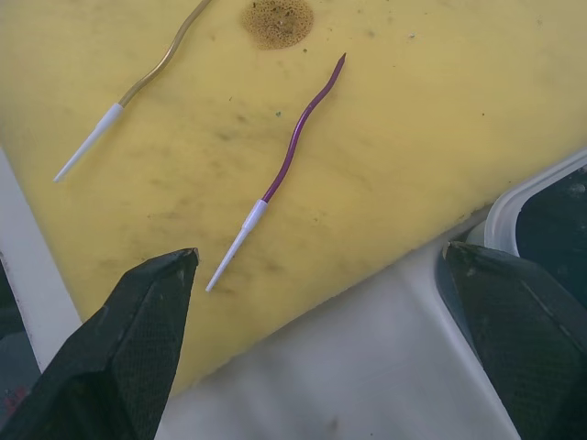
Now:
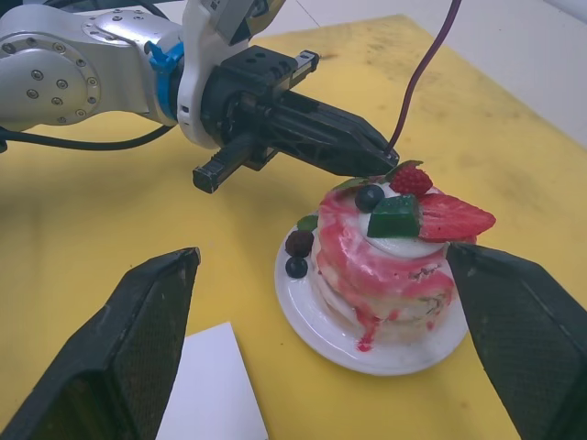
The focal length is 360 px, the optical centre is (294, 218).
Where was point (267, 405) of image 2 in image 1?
out of view
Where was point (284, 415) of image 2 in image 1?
out of view
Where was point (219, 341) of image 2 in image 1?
out of view
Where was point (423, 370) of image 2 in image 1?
out of view
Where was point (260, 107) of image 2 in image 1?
out of view
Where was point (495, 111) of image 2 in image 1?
out of view
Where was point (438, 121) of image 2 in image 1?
out of view
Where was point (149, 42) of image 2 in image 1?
out of view
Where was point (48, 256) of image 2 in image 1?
out of view
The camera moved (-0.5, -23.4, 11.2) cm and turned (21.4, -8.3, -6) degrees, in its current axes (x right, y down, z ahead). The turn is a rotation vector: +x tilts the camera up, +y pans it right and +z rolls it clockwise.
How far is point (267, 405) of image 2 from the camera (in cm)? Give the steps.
In image 1: out of view, so can't triangulate
Estimated depth ≈ 18.9 cm
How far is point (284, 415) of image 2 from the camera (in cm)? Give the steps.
In image 1: out of view, so can't triangulate
Estimated depth ≈ 18.6 cm
